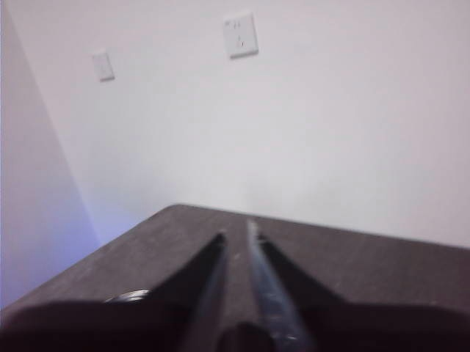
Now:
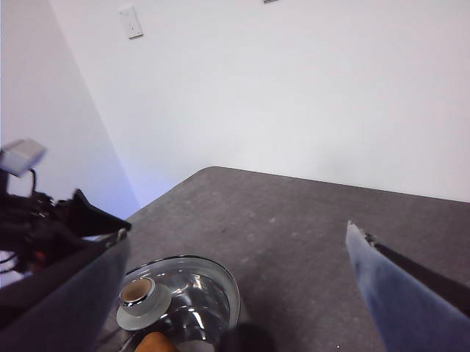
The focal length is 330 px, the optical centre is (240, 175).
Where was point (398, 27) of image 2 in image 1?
[347, 84]
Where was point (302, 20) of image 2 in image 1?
[265, 73]
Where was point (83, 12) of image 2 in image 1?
[56, 52]
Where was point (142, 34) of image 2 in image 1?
[114, 76]
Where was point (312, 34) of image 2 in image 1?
[274, 86]
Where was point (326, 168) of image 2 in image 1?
[287, 206]
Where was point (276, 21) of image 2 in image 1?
[242, 73]
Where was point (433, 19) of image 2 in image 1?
[376, 79]
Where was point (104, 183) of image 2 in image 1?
[63, 220]
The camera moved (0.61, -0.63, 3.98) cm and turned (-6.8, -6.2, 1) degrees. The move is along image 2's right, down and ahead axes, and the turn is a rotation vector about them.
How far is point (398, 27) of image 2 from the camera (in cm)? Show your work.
In image 1: (347, 84)
Lens distortion: small
Corrected for the turn = (347, 84) rotated by (6.8, 6.2, -1) degrees = (392, 33)
Parallax in x = 392 − 398 = -6 px, too small to triangulate
Depth ≈ 62.0 cm
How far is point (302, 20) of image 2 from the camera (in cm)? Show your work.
In image 1: (265, 73)
Lens distortion: small
Corrected for the turn = (265, 73) rotated by (6.8, 6.2, -1) degrees = (301, 26)
Parallax in y = 26 − 20 = 6 px, too small to triangulate
Depth ≈ 72.1 cm
